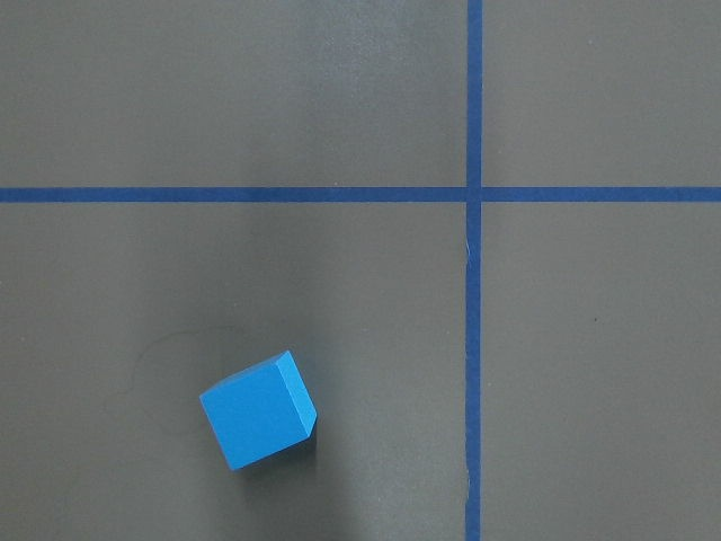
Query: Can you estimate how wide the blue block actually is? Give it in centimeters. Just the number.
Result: 6.3
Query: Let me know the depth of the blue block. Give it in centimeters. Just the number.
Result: 30.6
